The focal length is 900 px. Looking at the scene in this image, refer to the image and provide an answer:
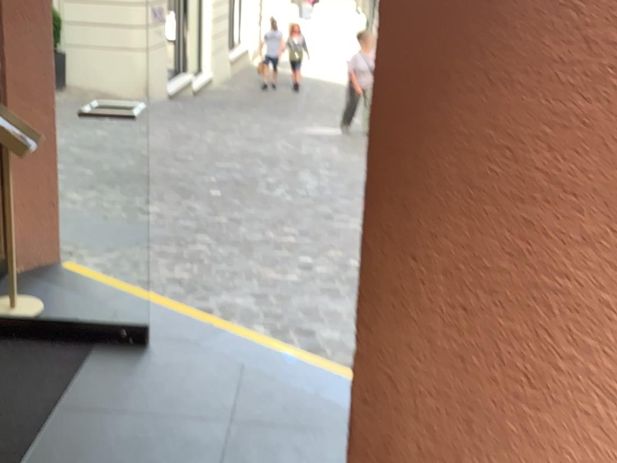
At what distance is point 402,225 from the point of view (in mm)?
2130

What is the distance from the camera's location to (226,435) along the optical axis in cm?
290

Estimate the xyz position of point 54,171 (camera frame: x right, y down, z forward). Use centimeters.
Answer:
(-127, -30, 440)

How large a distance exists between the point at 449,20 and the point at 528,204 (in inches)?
16.7

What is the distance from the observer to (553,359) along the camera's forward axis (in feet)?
6.39

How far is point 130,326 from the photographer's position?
11.5 feet

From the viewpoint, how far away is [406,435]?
225 cm

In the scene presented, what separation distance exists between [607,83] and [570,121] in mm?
104

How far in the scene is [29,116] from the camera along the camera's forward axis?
4.19m

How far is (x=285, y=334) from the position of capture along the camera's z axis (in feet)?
12.7

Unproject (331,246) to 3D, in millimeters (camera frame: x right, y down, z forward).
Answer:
(123, 82, 4935)

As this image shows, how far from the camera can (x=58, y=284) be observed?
390 cm

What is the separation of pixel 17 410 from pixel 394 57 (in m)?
1.78

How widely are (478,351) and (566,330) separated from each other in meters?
0.22

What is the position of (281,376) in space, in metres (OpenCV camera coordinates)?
(-0.10, 0.53, 3.31)

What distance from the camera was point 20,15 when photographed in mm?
4021
